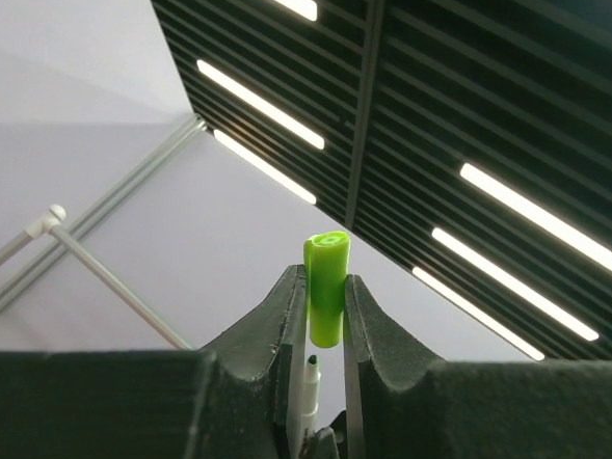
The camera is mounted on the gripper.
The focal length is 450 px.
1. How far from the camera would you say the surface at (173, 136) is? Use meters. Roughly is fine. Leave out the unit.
1.02
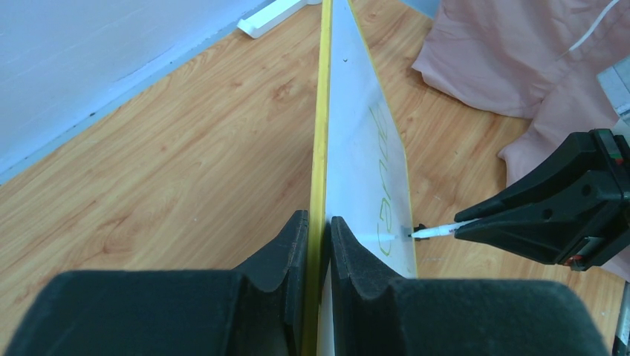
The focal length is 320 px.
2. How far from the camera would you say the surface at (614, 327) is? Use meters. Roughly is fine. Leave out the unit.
0.40
